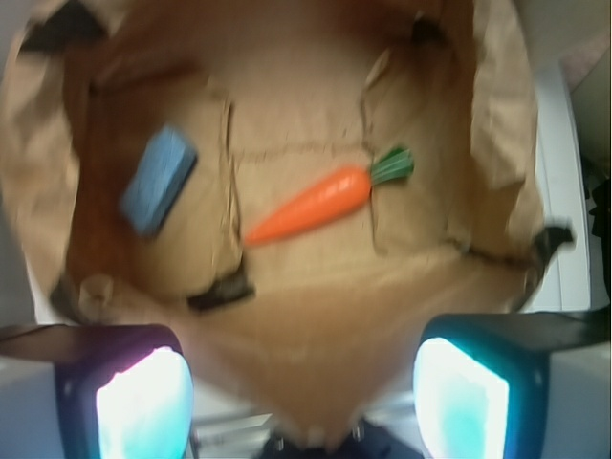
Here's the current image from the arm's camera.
camera range to the spot at x=445, y=134: 22.9cm.
the spot at x=169, y=288 depth: 23.0cm.
distance from camera to the spot at x=274, y=91: 22.9cm.
farther one between the spot at x=47, y=73 and the spot at x=568, y=171: The spot at x=568, y=171.
